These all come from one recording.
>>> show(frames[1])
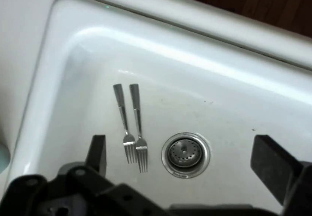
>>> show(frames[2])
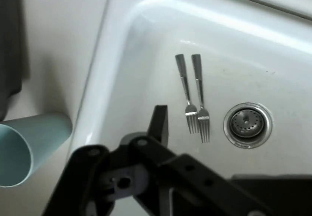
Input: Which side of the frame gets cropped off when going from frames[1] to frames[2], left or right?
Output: right
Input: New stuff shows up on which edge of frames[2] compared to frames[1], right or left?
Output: left
